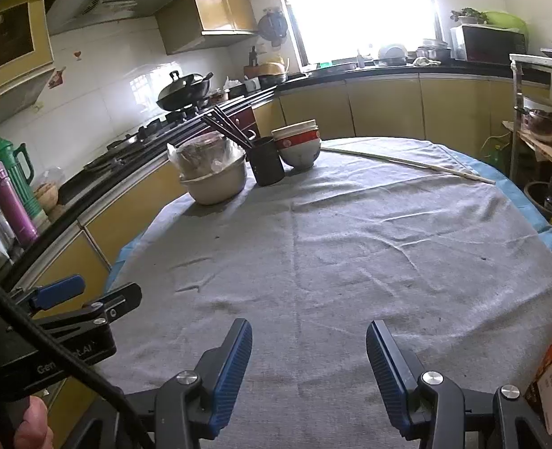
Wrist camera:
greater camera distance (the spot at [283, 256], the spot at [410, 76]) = the spot at [410, 76]
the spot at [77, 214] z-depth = 1.9 feet
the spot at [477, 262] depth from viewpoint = 0.9 feet
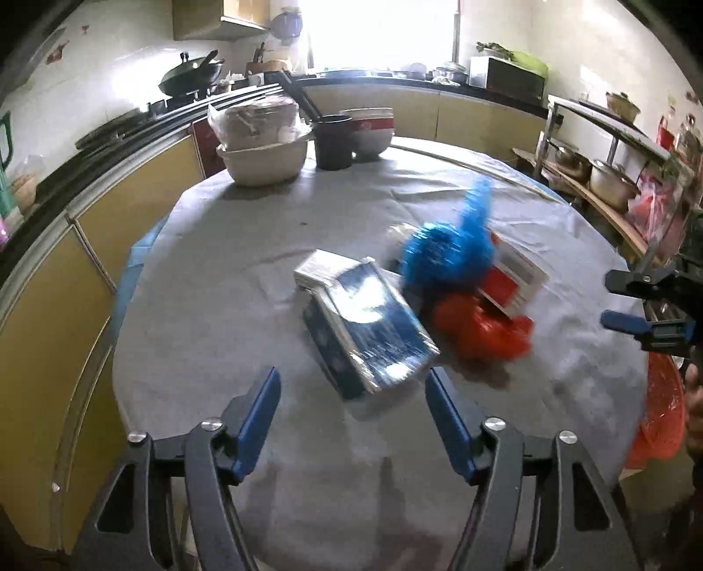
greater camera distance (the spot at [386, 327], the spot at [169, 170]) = the spot at [169, 170]
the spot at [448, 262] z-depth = 0.6 feet
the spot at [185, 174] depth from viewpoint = 1.8 feet
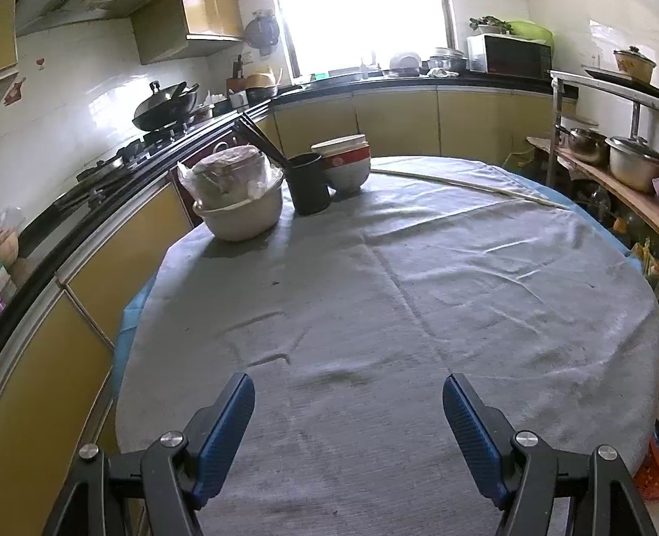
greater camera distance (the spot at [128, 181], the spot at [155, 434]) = the spot at [128, 181]
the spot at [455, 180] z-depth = 2.0 feet
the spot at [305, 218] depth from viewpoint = 1.9 feet
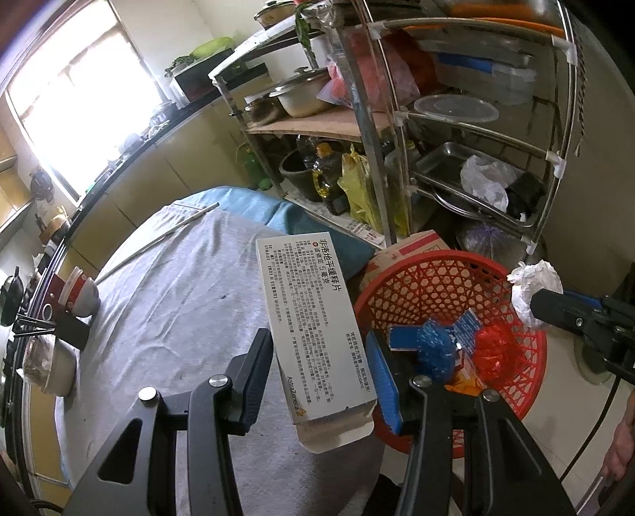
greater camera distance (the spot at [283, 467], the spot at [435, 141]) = the spot at [435, 141]
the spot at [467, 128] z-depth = 1.0 feet
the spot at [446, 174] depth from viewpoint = 1.6 feet
